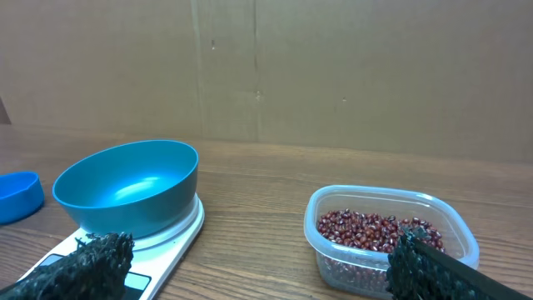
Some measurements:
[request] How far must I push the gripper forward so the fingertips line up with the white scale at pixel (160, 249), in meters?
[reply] That'd be 0.168m.
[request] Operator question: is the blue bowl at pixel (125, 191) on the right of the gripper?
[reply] no
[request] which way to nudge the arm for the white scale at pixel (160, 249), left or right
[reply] Left, judging by the image.
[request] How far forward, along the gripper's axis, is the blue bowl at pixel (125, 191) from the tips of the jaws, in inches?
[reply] About 10.3in along the axis.
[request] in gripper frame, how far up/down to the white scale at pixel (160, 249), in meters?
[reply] You'd move 0.170m down.
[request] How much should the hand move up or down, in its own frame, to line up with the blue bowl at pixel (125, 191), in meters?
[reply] Move the gripper 0.150m down.
